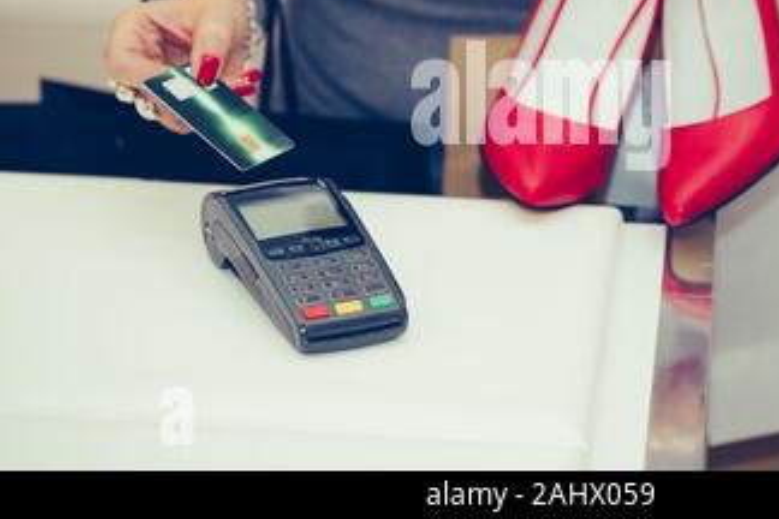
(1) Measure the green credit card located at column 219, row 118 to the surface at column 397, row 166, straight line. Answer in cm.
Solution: 25
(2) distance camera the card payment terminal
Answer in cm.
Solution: 143
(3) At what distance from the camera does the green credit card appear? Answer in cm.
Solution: 148
